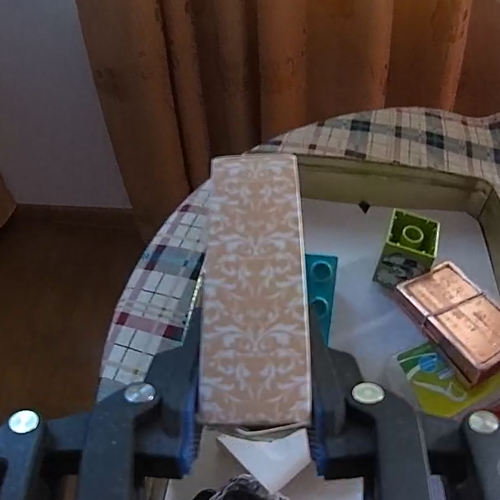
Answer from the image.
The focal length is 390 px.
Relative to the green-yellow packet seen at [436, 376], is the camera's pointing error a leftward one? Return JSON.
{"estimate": "yes"}
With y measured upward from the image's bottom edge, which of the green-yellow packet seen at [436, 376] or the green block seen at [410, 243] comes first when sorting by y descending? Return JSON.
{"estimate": "the green block"}
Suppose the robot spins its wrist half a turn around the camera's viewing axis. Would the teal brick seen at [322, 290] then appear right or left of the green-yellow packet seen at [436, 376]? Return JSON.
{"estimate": "right"}
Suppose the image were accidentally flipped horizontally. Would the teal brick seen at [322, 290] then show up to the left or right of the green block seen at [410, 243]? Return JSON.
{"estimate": "right"}
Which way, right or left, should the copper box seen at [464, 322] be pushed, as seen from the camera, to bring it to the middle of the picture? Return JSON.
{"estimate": "left"}
